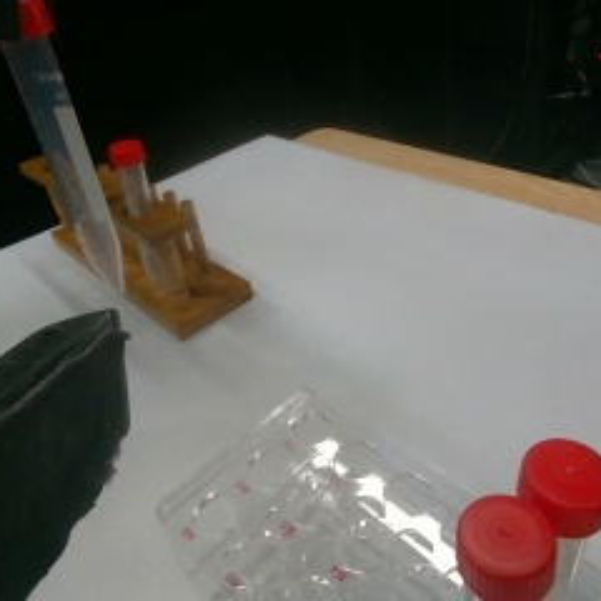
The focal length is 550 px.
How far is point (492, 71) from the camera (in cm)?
154.4
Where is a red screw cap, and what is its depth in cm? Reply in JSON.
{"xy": [507, 539], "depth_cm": 11.4}
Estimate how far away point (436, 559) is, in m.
0.171
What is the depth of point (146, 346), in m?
0.387
